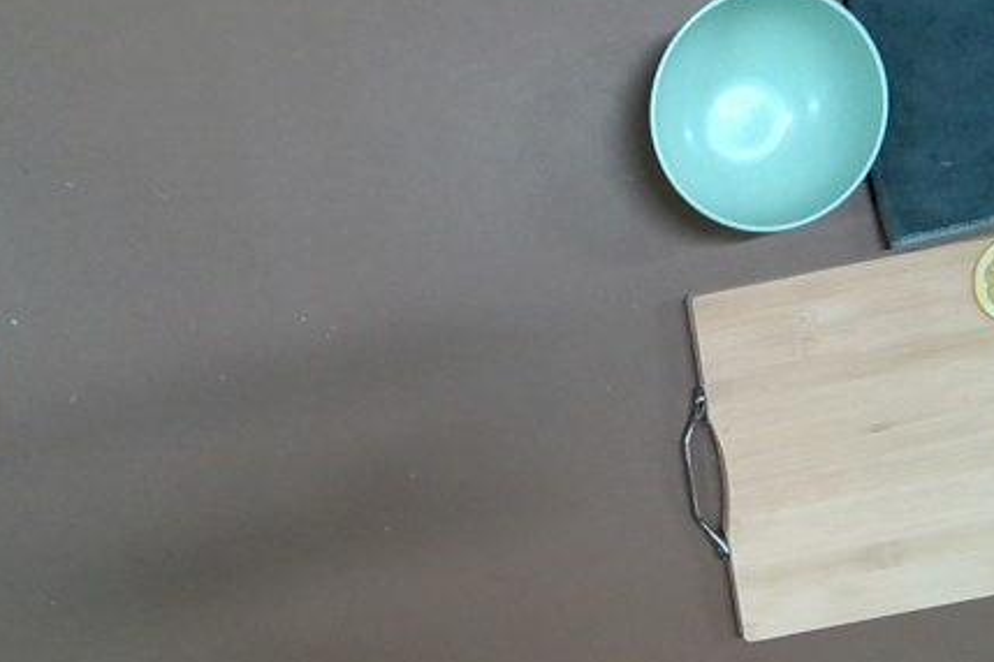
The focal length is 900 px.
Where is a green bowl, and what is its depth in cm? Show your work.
Location: (770, 105)
Endpoints: (647, 108), (888, 108)
Size in the image = 888 − 647 = 241 px
Real size ≈ 13.4 cm
Depth = focal length × real size ÷ size in the image = 900 × 13.4 ÷ 241 = 50.0 cm
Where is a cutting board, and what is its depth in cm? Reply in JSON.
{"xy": [916, 452], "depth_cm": 57.5}
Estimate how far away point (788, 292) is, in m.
0.556
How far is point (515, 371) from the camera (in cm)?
57.4
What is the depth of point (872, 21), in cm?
53.4
